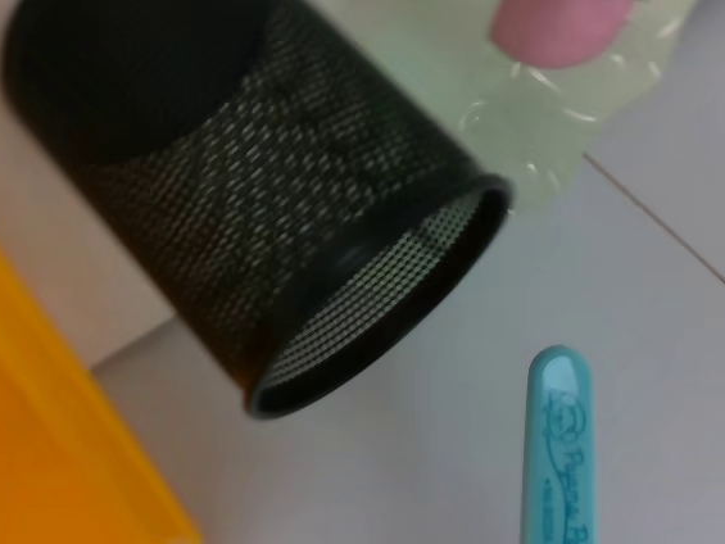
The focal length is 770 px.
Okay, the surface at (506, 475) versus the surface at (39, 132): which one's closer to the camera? The surface at (39, 132).
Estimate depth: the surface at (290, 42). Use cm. 16.7 centimeters.
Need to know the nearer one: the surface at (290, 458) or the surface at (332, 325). The surface at (332, 325).
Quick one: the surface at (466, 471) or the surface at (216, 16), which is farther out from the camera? The surface at (466, 471).
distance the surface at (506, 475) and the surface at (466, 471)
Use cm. 1.9 centimeters.
